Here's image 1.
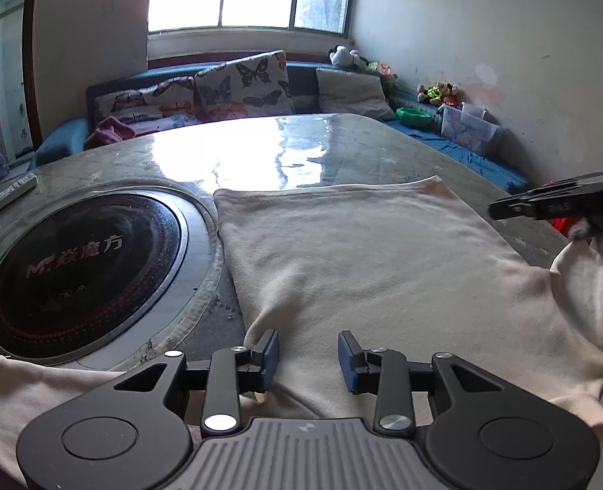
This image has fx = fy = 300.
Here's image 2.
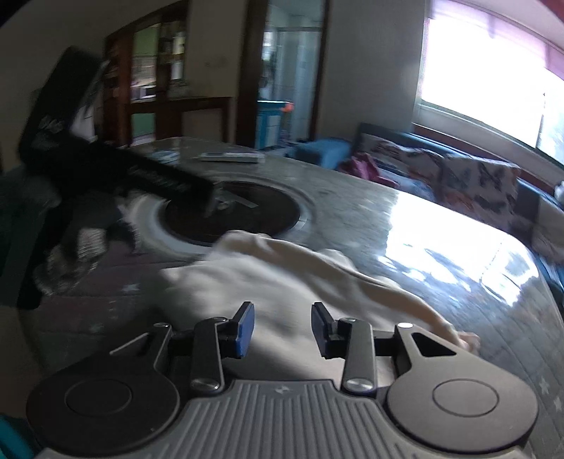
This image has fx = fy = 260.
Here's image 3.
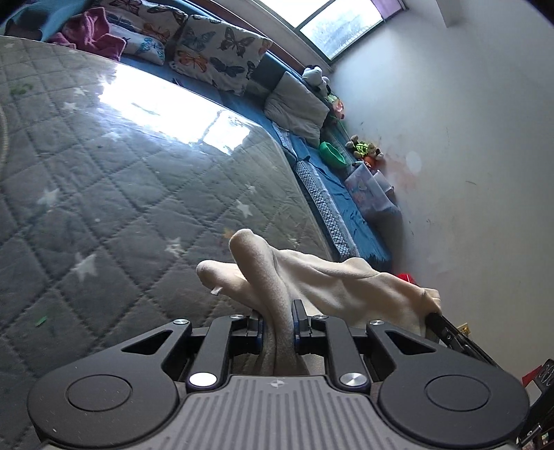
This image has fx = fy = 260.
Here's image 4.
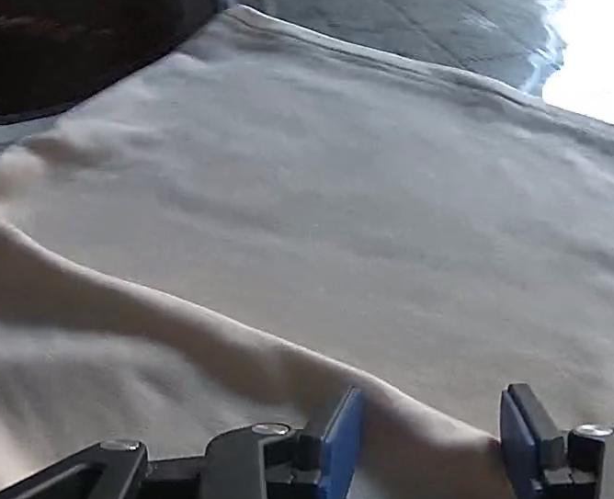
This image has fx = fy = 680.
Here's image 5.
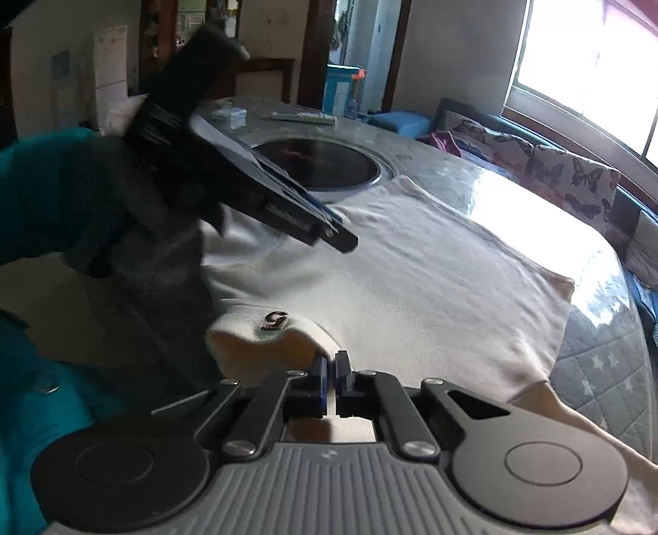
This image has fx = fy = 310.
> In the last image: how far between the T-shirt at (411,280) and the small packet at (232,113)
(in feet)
approximately 2.0 feet
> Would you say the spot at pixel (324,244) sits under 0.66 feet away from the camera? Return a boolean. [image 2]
false
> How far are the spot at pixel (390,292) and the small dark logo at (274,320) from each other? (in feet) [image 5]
approximately 0.4 feet
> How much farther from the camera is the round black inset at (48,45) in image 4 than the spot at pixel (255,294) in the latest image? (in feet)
0.5 feet
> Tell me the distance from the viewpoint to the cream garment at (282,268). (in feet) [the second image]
approximately 0.9 feet
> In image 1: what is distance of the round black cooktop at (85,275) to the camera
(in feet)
approximately 0.7 feet
